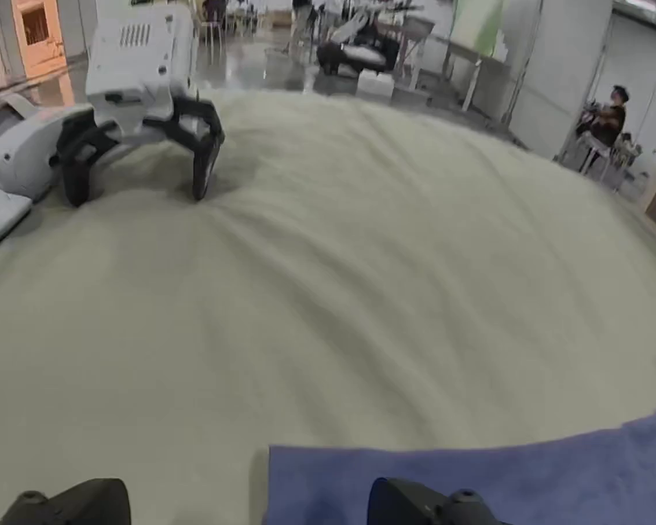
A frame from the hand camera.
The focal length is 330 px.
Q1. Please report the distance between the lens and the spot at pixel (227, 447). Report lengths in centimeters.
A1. around 12.3 centimeters

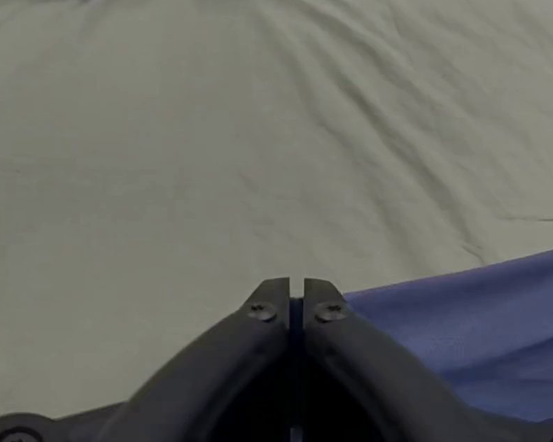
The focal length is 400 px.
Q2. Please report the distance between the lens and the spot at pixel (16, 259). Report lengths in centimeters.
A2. around 23.4 centimeters

